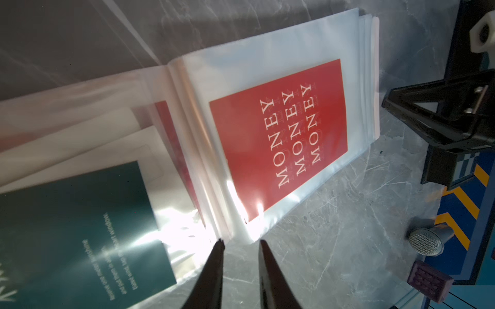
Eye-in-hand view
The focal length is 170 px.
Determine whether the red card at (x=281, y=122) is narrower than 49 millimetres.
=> no
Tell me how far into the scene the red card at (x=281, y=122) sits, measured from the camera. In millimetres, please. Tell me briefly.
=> Roughly 142 millimetres from the viewpoint.
